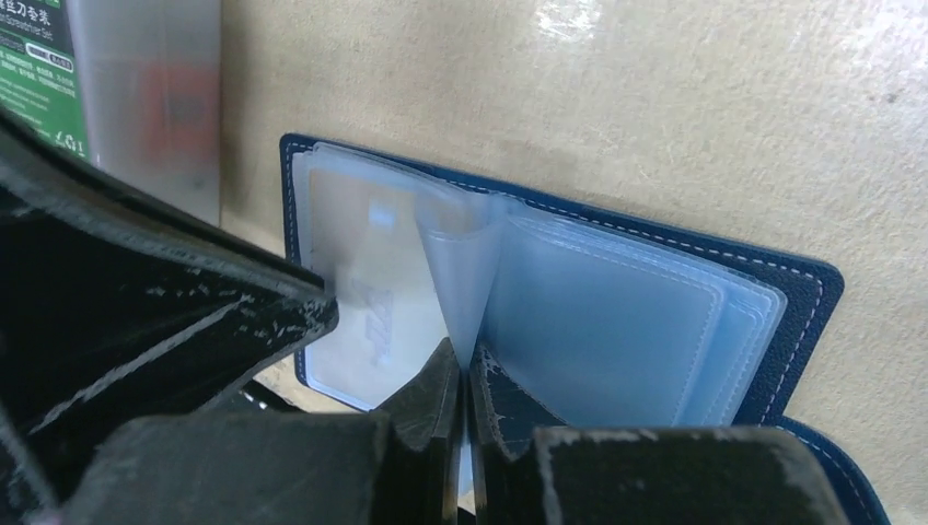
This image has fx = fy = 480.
The approach-axis offset between the TCP and the green label at (39, 88) is 6 centimetres.
The lateral offset of the green label at (39, 88) from the gripper fingertips is 13 centimetres left.
